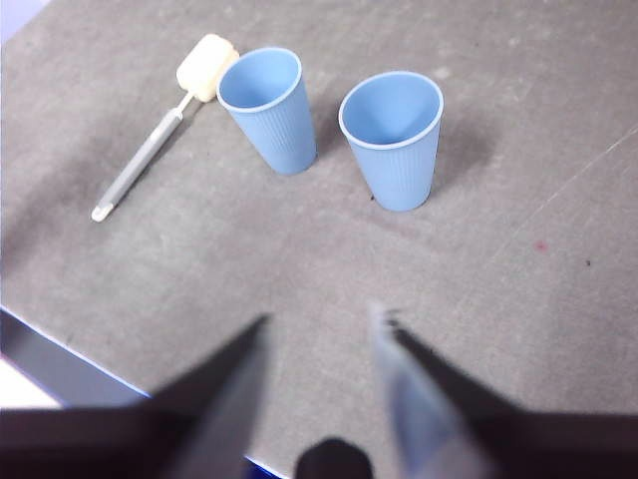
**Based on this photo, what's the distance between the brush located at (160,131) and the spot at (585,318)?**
The distance is about 48.5 cm.

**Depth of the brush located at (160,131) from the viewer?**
The camera is 54.6 cm from the brush located at (160,131).

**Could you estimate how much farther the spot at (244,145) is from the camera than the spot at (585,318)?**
by 18.3 cm

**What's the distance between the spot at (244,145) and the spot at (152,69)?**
approx 23.6 cm

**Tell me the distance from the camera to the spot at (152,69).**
About 64.8 cm.

